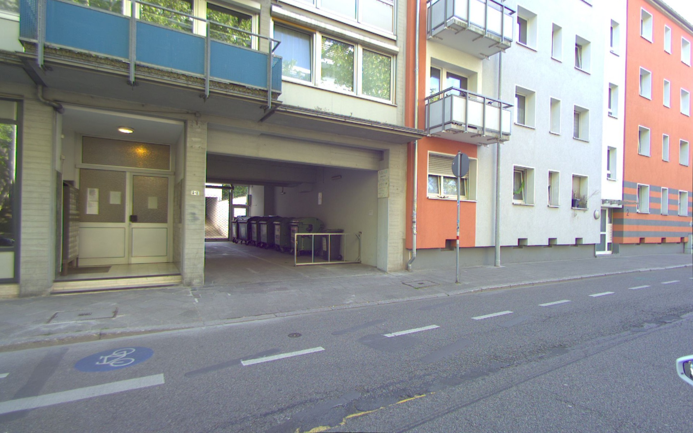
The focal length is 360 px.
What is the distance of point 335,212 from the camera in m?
13.0

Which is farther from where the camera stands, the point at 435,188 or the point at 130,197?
the point at 435,188

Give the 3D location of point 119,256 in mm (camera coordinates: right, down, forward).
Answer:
(-5783, 910, 8948)

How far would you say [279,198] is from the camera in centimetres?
1826

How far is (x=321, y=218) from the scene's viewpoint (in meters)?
14.0

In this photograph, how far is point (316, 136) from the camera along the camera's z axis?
8963mm

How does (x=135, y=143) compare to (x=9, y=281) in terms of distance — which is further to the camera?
(x=135, y=143)

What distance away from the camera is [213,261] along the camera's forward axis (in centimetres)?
1054

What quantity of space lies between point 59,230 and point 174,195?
2.89 meters

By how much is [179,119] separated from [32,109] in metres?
2.36

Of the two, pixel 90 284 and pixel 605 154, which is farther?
pixel 605 154

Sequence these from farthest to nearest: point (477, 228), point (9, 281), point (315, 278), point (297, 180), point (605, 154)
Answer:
point (605, 154) → point (297, 180) → point (477, 228) → point (315, 278) → point (9, 281)

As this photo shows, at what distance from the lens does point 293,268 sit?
381 inches

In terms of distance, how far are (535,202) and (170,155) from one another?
40.8 feet

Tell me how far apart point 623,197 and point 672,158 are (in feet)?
24.1

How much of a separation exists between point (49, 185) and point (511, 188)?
13355 millimetres

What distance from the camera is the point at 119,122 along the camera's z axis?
25.2 feet

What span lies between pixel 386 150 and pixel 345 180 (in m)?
2.69

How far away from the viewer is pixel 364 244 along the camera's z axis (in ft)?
37.3

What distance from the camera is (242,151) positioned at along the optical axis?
8522 mm

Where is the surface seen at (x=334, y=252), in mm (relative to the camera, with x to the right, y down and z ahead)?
(-493, 1122, 12295)

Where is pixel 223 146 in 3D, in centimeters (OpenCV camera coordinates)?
(-295, -163, 831)

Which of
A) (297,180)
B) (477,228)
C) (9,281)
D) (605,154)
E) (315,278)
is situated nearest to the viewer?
(9,281)
